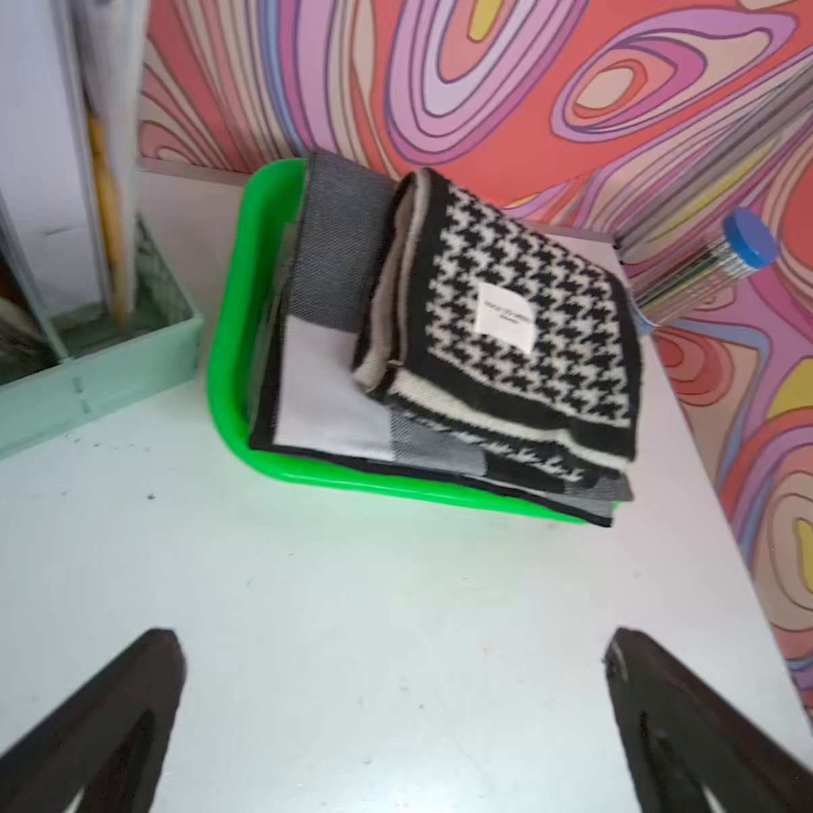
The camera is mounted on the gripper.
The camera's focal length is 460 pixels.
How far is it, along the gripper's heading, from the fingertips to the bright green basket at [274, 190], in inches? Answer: approx. 13.6 inches
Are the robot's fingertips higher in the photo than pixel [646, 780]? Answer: yes
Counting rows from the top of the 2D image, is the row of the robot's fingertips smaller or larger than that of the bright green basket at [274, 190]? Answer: larger
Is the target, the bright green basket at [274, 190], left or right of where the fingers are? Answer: left
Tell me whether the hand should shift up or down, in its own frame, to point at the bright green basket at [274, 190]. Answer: up
